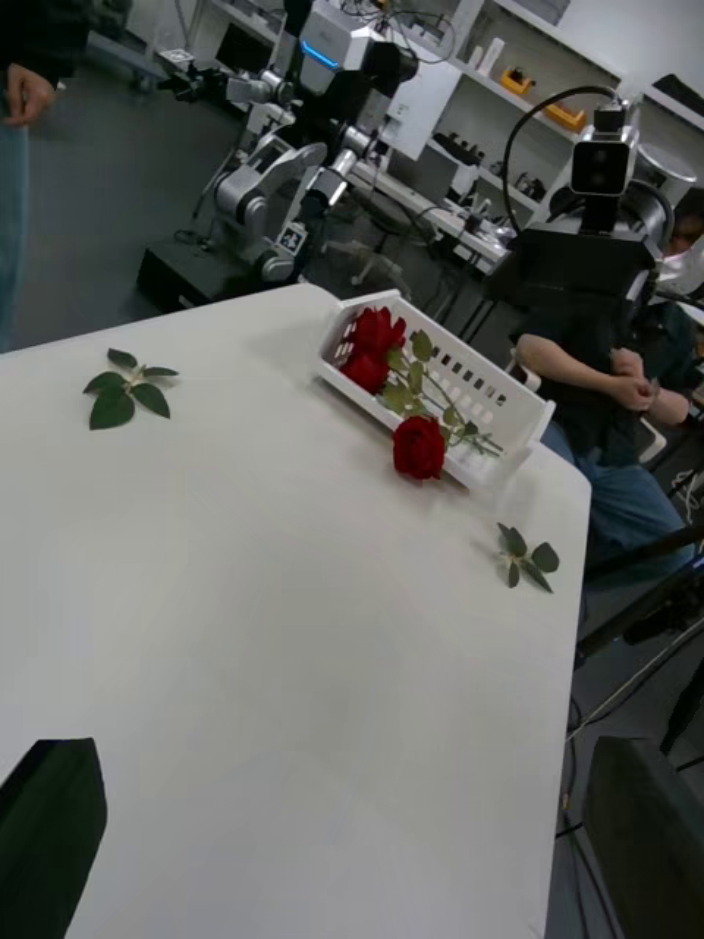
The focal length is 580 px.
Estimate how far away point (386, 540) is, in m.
0.70
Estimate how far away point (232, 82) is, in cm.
203.1
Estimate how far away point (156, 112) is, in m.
4.71
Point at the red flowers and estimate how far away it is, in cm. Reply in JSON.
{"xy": [374, 335], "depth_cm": 90.6}
